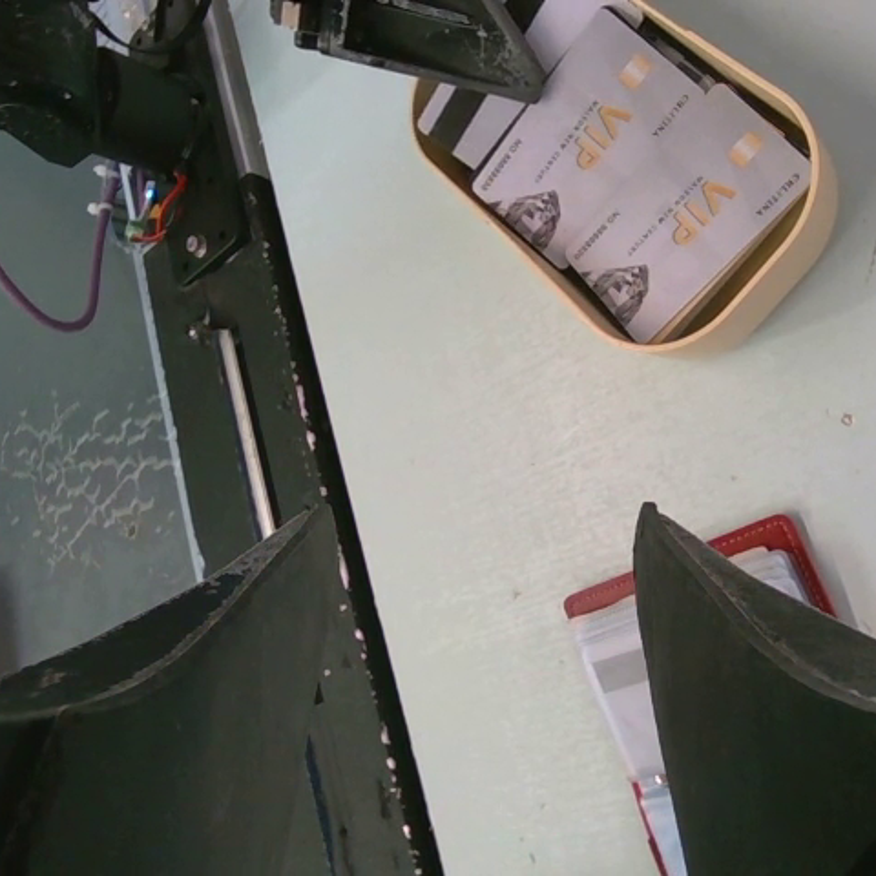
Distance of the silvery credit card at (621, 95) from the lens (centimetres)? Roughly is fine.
31 cm

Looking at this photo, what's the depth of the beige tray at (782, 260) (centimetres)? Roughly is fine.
26 cm

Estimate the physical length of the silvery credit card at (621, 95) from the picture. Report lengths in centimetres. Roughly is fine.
9 cm

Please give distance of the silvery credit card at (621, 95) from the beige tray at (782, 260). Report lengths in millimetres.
101 mm

